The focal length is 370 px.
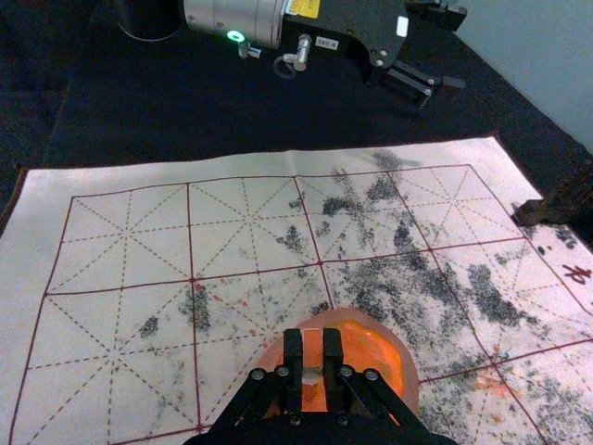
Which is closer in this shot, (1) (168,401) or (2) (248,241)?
(1) (168,401)

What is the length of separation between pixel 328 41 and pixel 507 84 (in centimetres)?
36.8

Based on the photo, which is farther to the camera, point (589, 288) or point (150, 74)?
point (150, 74)

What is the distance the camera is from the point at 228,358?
23.6cm

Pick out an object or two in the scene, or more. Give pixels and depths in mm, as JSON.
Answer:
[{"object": "small orange-ended block", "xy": [312, 348], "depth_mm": 151}, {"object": "ink dish", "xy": [400, 356], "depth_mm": 229}]

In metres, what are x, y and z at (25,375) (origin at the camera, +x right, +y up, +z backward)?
(-0.161, -0.092, -0.217)

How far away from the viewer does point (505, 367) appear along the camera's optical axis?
246mm

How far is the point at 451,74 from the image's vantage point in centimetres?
52.0

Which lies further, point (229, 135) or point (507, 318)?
point (229, 135)

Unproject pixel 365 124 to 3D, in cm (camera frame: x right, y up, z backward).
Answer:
(8.2, 11.3, -41.9)

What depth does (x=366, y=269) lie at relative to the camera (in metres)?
0.291

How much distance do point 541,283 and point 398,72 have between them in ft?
0.676

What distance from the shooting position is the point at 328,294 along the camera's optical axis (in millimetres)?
273

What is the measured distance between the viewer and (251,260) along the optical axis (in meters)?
0.287

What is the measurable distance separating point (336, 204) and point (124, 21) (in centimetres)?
23.3

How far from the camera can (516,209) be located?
352 millimetres

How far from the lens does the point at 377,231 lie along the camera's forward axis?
12.50 inches

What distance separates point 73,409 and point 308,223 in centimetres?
20.4
